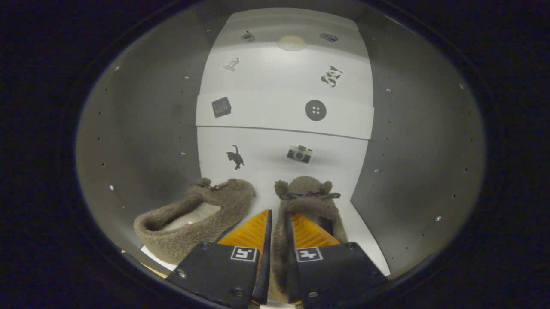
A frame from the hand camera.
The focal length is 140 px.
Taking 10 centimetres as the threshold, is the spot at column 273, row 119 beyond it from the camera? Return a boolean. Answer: true
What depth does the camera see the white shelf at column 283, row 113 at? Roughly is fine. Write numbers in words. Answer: twenty-three centimetres
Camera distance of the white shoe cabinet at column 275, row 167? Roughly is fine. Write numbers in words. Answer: twenty-six centimetres
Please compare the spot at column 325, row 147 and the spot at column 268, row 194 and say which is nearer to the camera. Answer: the spot at column 325, row 147
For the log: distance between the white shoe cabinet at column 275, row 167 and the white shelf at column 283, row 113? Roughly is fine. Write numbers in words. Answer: eleven centimetres
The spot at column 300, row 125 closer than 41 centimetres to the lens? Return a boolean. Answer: true
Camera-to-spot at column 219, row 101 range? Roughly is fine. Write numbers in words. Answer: twenty-two centimetres
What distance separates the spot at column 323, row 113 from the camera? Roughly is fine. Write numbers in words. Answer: twenty-two centimetres
